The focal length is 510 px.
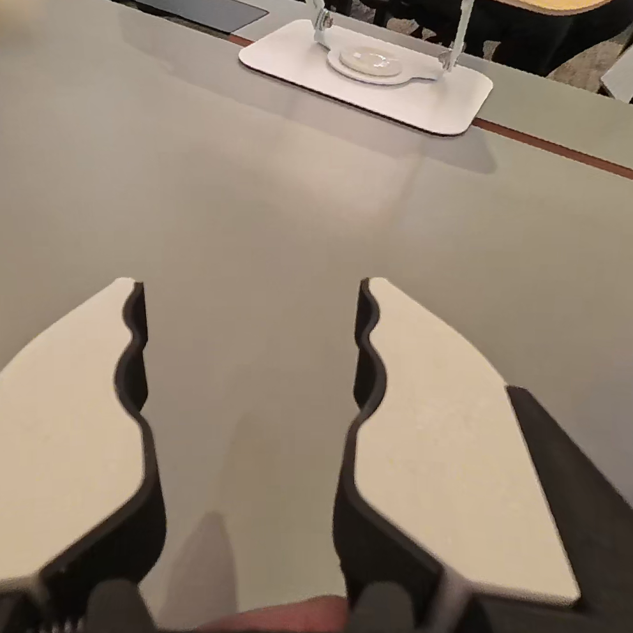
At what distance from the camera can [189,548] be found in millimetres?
185

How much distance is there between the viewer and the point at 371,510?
0.071 metres

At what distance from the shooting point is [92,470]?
71mm

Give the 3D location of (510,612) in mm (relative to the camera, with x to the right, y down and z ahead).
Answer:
(21, 33, 61)

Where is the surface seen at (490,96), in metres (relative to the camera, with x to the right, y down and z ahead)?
(0.165, -0.217, 0.531)

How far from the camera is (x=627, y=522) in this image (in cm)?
7.3

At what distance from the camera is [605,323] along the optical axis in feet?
1.067

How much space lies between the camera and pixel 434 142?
1.456 ft

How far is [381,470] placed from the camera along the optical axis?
0.251 feet

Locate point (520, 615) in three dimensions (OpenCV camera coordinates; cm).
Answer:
(2.2, 3.4, 6.1)

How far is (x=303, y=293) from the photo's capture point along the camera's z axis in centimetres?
29.1

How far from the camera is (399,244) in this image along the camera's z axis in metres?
0.339
